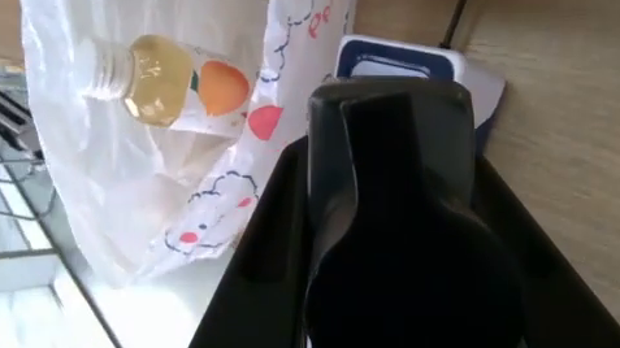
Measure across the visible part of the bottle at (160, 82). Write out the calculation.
Physical size ~ 6.0 cm
Endpoints: (148, 124), (173, 42)
Size in pixels = sqrt((173 - 148)**2 + (124 - 42)**2) = 86 px
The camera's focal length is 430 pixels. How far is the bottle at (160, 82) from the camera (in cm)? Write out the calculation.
Distance = focal length * physical size / size in pixels = 430 * 6.0 / 86 = 30.0 cm
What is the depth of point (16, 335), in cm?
257.8
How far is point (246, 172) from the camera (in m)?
0.300
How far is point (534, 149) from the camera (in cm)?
25.9
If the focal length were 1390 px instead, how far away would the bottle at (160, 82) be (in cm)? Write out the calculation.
Distance = focal length * physical size / size in pixels = 1390 * 6.0 / 86 = 97.0 cm
